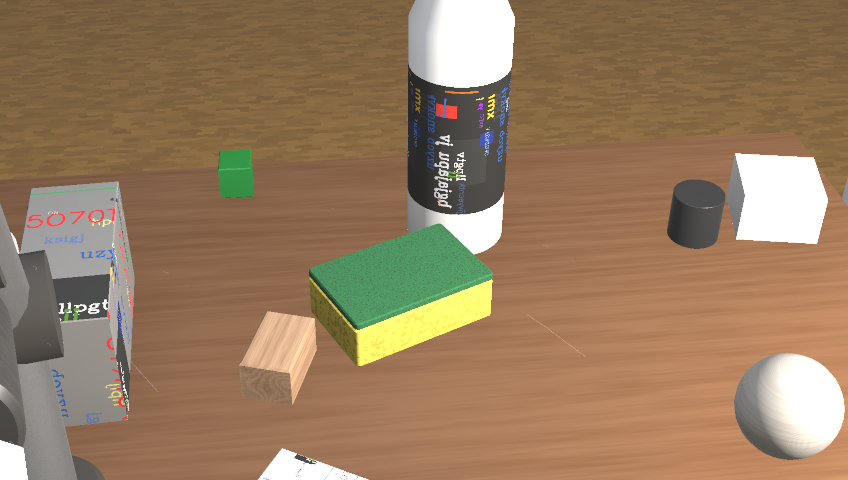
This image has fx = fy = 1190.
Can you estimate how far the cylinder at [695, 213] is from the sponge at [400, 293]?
252 mm
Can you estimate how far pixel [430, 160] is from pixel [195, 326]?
211 mm
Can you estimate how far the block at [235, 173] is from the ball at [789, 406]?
481 mm
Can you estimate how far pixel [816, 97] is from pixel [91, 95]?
1562 mm
